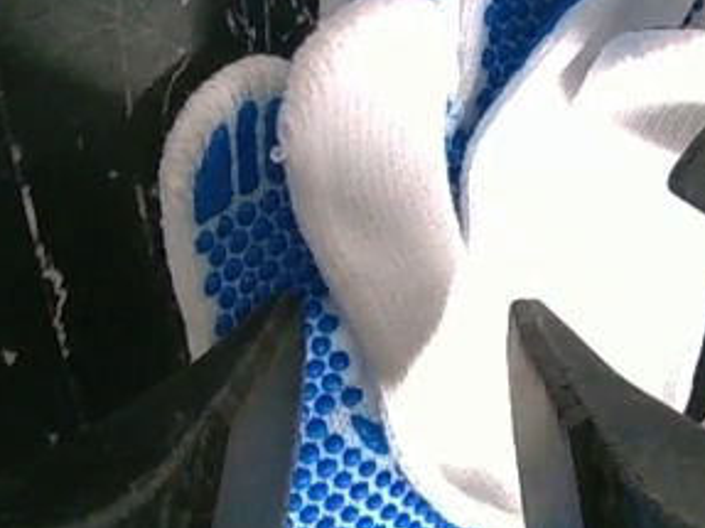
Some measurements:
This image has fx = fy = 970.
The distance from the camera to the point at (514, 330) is 13.5 cm.
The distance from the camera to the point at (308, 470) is 16.0 cm.
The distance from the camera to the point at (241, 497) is 10.0 cm.
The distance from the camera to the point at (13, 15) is 11.0 cm.
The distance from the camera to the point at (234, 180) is 13.3 cm.
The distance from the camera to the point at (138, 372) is 14.1 cm.
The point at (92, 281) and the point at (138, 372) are 1.8 cm apart.
